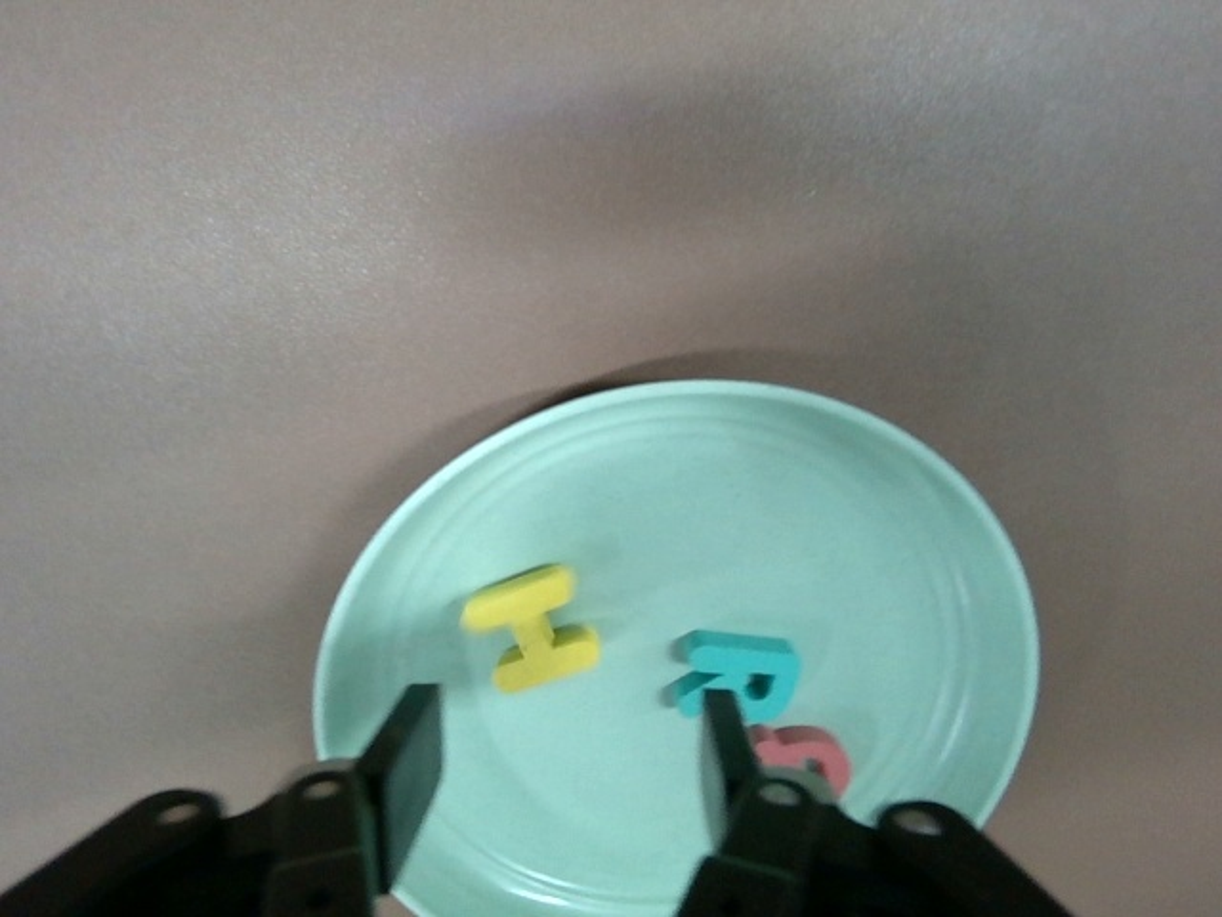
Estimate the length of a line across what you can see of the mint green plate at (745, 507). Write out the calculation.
Physical span ≈ 19.0 cm
Edges: (317, 748), (1007, 542)
Apparent span = √((1007 - 317)² + (748 - 542)²) = 720 px
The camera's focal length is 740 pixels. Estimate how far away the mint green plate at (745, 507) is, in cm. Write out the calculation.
Depth = focal length × physical span / apparent span = 740 × 19.0 / 720 = 19.5 cm
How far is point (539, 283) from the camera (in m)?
0.188
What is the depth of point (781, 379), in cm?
20.2
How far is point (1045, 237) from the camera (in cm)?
19.5
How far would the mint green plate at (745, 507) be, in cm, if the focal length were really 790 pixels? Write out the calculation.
Depth = focal length × physical span / apparent span = 790 × 19.0 / 720 = 20.8 cm
